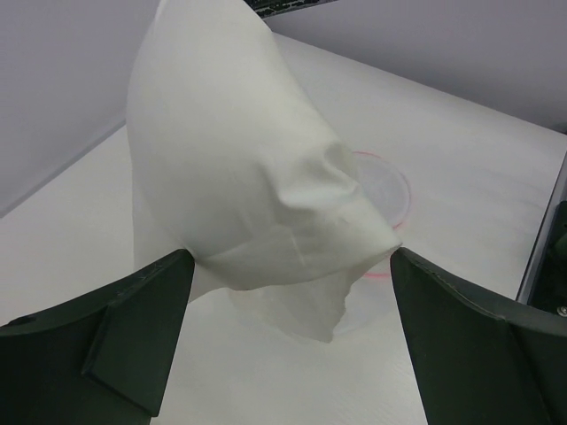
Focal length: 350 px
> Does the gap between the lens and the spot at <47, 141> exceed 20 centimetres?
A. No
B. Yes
B
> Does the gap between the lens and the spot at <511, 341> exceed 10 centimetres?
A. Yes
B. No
B
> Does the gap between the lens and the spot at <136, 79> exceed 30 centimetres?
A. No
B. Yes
A
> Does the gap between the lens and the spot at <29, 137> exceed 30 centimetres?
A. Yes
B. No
A
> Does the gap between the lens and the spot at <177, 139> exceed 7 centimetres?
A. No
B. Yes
B
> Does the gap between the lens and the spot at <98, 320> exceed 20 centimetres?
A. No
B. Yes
A
